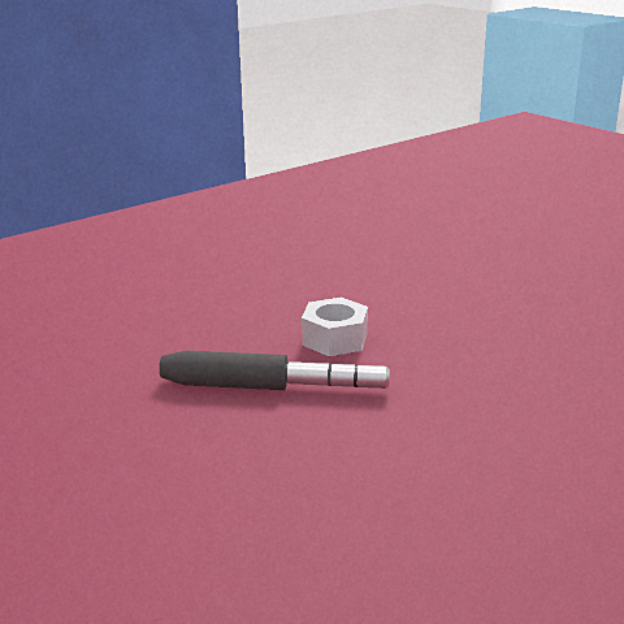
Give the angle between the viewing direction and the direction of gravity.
63 degrees
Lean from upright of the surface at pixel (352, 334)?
0 degrees
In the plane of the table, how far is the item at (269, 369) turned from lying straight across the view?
7 degrees
